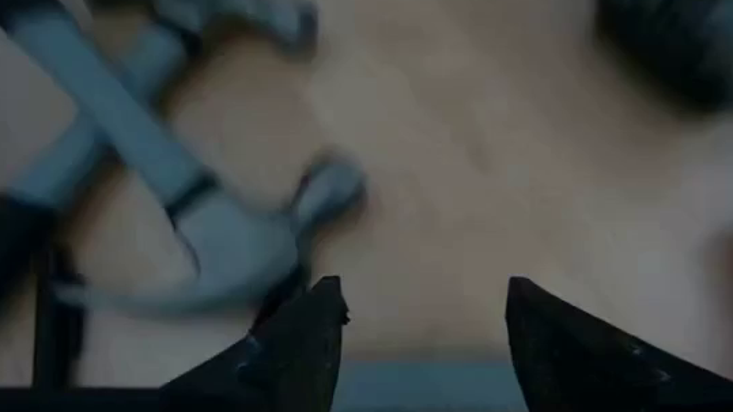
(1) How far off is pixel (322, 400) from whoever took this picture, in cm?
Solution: 8.0 cm
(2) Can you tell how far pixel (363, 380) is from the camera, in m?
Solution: 0.153 m
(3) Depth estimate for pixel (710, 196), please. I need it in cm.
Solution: 19.6 cm
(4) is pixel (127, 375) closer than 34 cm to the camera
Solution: Yes
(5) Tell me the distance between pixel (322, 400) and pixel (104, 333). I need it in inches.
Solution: 4.9 in
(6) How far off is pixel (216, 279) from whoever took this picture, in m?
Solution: 0.154 m
